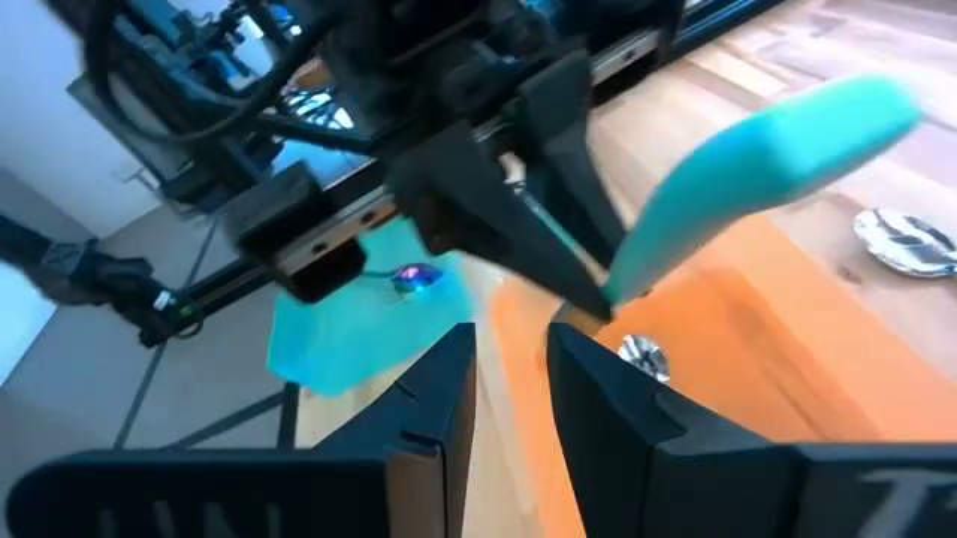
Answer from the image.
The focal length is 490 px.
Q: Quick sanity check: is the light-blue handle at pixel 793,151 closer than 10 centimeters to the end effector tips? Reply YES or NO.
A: YES
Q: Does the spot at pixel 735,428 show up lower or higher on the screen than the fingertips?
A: lower
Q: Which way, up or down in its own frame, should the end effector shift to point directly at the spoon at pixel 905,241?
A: down
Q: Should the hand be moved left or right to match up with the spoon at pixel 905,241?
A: right
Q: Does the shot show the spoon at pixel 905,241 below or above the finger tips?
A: above
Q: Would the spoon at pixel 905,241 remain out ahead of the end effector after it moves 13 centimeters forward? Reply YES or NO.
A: YES
